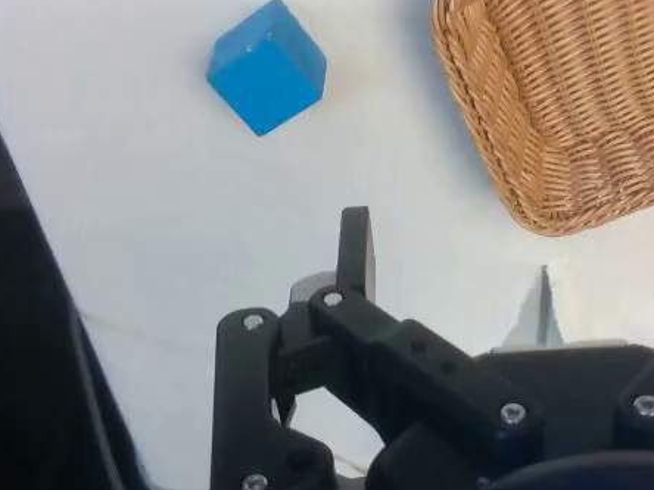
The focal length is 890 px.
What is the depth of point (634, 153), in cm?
58.9
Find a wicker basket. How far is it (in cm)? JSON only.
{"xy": [638, 89], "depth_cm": 57.6}
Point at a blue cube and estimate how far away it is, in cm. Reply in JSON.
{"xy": [267, 66], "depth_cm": 52.2}
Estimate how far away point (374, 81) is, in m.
0.585
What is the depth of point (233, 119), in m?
0.605
